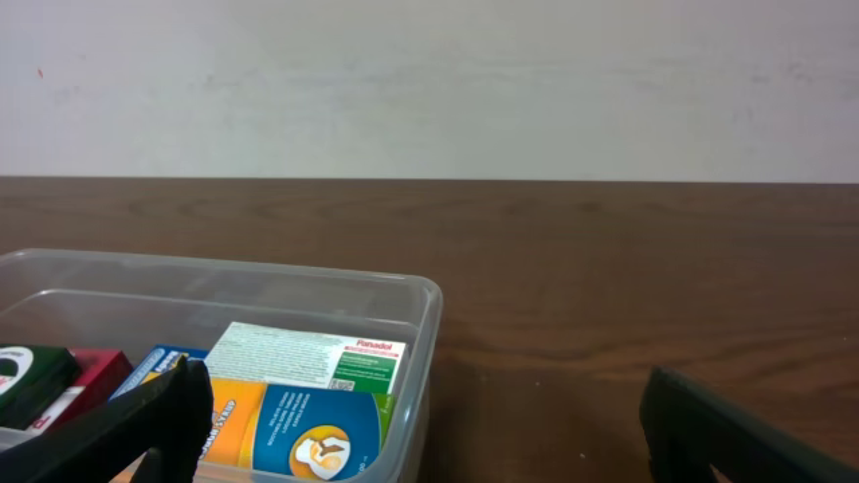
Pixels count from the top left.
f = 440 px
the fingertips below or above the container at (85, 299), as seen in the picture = below
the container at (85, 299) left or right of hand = left
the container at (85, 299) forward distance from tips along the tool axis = 0.197 meters
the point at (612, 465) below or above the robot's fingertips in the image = below
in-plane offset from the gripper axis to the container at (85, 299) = left by 0.252 meters, then down by 0.101 meters
